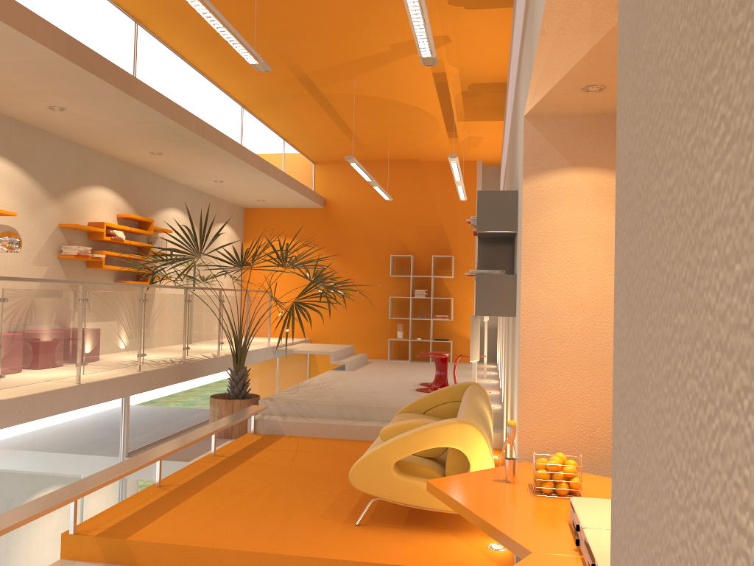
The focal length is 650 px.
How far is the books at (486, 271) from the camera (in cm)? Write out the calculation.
Edge pixels: (466, 273), (505, 272)
True size ~ 25.9 cm
Size in the image = sqrt((505 - 466)**2 + (273 - 272)**2) = 39 px
Depth = focal length * true size / size in the image = 650 * 25.9 / 39 = 431.7 cm
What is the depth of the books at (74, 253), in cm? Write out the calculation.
Edge pixels: (61, 252), (91, 253)
True size ~ 34.2 cm
Size in the image = sqrt((91 - 61)**2 + (253 - 252)**2) = 30 px
Depth = focal length * true size / size in the image = 650 * 34.2 / 30 = 741.0 cm
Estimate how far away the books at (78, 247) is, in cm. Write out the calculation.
Edge pixels: (61, 247), (92, 248)
True size ~ 35.9 cm
Size in the image = sqrt((92 - 61)**2 + (248 - 247)**2) = 31 px
Depth = focal length * true size / size in the image = 650 * 35.9 / 31 = 752.7 cm
